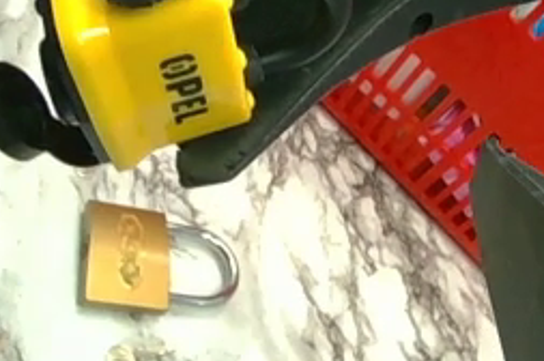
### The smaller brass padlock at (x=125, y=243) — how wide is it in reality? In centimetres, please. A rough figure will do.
6

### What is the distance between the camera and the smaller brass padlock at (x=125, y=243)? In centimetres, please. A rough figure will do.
50

